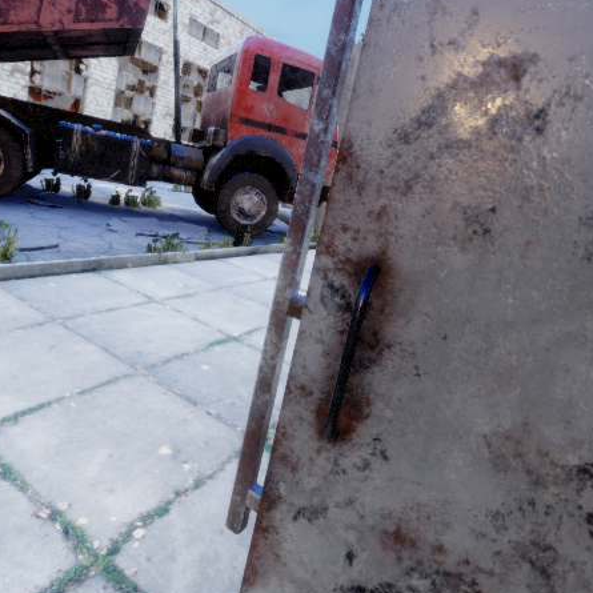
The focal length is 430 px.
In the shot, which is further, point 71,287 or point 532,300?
point 71,287

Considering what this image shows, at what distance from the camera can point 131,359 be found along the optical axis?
317 centimetres

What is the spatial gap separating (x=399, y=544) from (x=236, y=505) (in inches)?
41.4

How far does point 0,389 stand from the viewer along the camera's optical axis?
2.55m

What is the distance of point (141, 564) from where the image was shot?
176 cm

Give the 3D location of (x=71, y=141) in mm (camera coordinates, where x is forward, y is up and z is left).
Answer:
(6538, 2449, 3526)

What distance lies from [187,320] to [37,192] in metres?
6.24

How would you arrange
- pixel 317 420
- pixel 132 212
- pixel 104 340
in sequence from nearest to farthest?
pixel 317 420, pixel 104 340, pixel 132 212

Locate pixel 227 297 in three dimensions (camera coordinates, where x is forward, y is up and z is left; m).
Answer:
(4.88, 0.01, 0.78)

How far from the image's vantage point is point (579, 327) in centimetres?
84

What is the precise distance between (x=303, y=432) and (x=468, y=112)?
0.83m

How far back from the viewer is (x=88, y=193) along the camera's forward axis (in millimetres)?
8968

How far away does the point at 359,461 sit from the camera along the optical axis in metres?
1.07

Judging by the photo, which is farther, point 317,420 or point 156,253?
point 156,253

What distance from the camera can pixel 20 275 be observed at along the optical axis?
4120 millimetres

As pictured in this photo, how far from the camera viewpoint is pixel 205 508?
6.79ft

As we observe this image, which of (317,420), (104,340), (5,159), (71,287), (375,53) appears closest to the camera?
(375,53)

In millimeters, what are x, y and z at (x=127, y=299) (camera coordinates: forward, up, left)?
(4223, 0, 1639)

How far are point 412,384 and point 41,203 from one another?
8.08 meters

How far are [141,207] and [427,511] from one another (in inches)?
381

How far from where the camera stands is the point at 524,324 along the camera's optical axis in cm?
87

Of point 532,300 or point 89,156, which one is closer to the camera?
point 532,300

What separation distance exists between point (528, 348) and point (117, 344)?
121 inches
